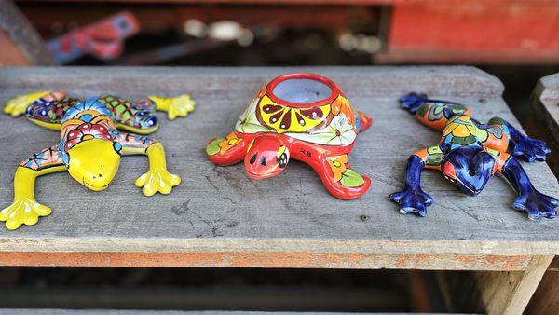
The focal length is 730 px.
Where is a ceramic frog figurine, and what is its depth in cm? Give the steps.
Pixel: (472, 157)
Endpoints: (402, 104), (556, 199)
Apparent size = sqrt((556 - 402)**2 + (199 - 104)**2) = 181 px
Actual size ~ 20.5 cm
Distance from the camera = focal length * actual size / apparent size = 730 * 20.5 / 181 = 82.7 cm
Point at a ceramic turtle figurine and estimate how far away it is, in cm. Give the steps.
Pixel: (297, 133)
Endpoints: (211, 139), (355, 139)
Apparent size = 355 - 211 = 144 px
Actual size ~ 16.1 cm
Distance from the camera = focal length * actual size / apparent size = 730 * 16.1 / 144 = 81.6 cm
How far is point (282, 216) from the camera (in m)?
0.800
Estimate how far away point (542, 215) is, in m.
0.785
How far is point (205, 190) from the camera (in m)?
0.830
